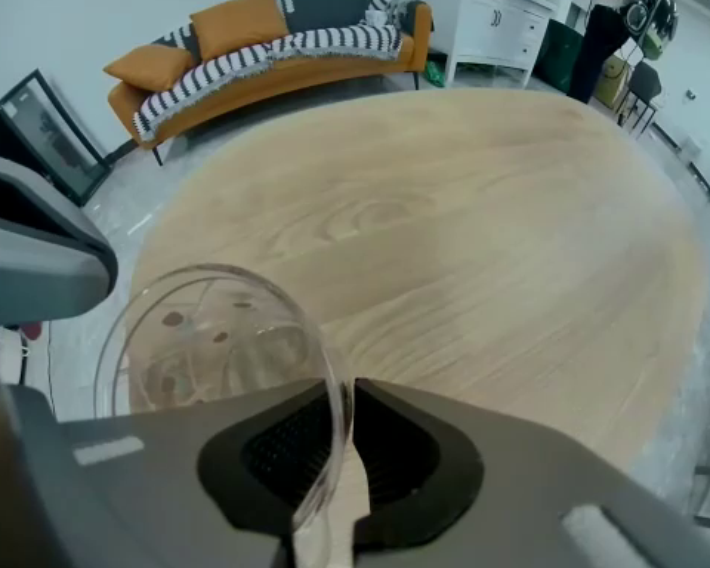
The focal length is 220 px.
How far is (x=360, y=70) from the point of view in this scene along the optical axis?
84.9 cm

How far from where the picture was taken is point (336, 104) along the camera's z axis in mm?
240

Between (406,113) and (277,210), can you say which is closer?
(277,210)

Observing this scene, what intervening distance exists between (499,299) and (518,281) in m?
0.02

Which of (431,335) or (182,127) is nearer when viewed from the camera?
(431,335)

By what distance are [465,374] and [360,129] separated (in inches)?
9.89

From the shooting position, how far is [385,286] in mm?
149

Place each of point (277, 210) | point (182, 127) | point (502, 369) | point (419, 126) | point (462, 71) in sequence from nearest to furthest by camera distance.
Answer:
point (502, 369) < point (277, 210) < point (419, 126) < point (182, 127) < point (462, 71)

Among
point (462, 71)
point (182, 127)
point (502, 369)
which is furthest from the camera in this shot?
point (462, 71)

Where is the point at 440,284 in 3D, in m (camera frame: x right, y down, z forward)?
(0.058, 0.001, 0.148)

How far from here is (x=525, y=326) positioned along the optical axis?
0.13 meters

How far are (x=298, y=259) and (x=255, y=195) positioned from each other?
0.276 ft

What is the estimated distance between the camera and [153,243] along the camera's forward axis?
0.561 ft

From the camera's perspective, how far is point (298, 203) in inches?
7.00

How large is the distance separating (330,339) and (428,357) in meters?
0.06

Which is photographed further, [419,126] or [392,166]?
[419,126]

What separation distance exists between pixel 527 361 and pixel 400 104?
310 millimetres

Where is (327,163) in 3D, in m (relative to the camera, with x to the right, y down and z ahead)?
(-0.026, -0.115, 0.195)

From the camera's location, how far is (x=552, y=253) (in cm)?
15.2

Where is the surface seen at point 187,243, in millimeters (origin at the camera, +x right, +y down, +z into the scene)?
(-151, -35, 169)

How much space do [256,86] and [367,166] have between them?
109.7cm

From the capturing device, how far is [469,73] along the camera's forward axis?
50.28 inches

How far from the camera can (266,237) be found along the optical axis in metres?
0.17
